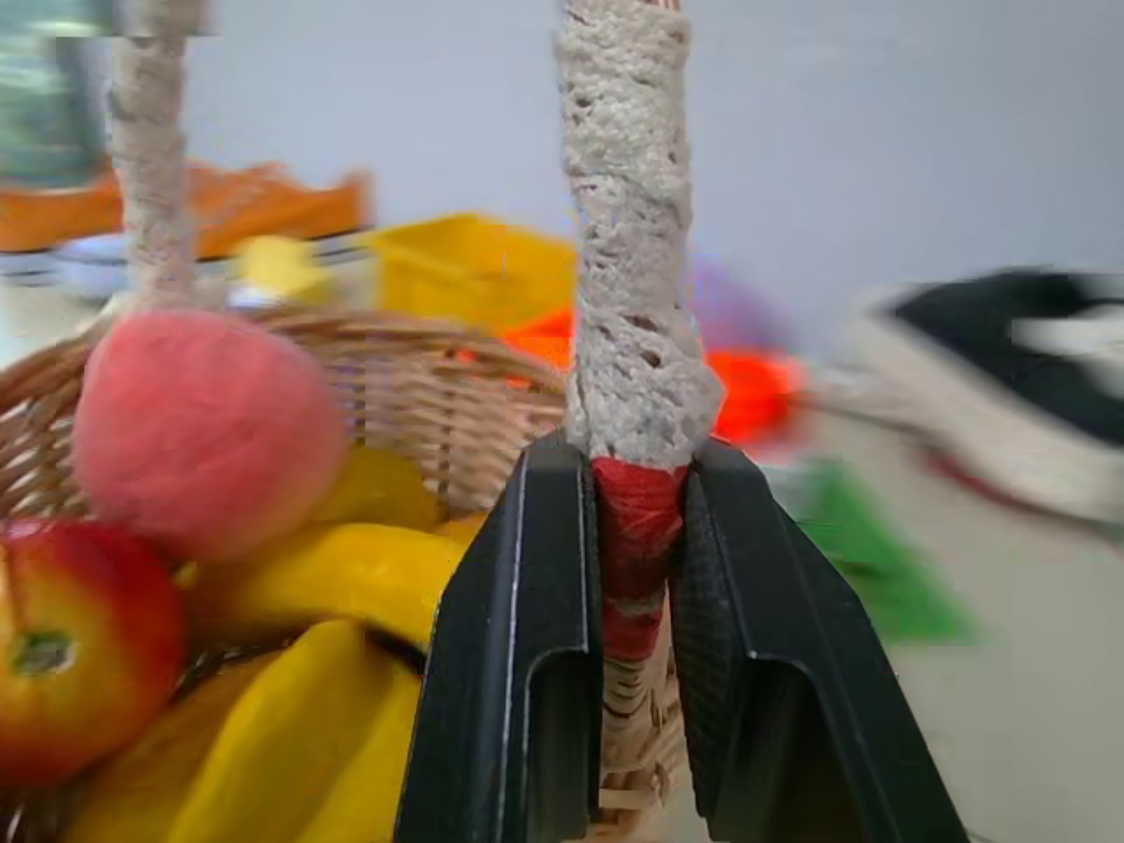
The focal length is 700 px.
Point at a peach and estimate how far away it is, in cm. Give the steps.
Pixel: (202, 432)
Opposite edges: (157, 541), (253, 326)
Span in the image = √((253 − 157)² + (541 − 326)²) = 235 px
True span ≈ 6.1 cm
Distance = focal length × true span ÷ span in the image = 700 × 6.1 ÷ 235 = 18.2 cm
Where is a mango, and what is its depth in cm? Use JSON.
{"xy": [64, 650], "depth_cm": 15.2}
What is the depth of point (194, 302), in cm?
18.7
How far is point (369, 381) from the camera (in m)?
0.27
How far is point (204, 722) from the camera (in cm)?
16.7
